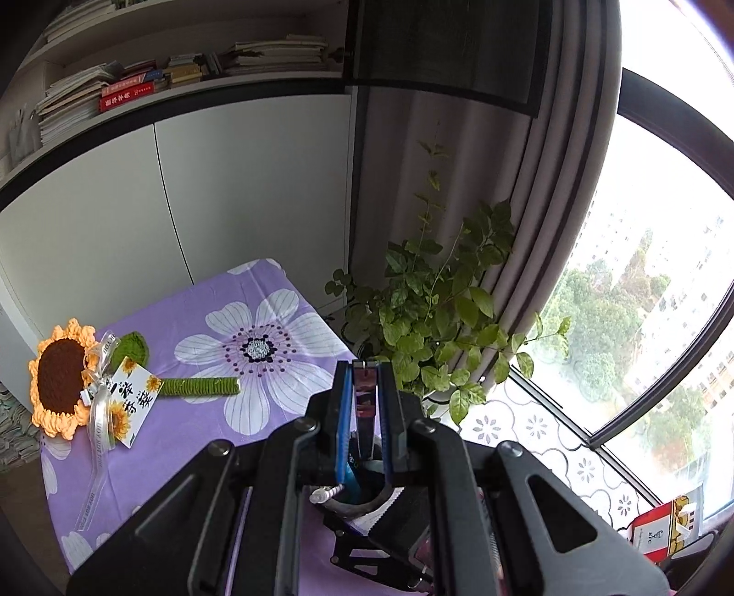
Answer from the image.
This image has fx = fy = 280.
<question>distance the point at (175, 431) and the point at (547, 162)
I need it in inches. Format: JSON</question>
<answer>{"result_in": 30.2}</answer>
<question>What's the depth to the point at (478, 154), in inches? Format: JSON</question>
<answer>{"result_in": 21.5}</answer>
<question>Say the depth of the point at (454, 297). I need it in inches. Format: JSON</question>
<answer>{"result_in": 25.2}</answer>
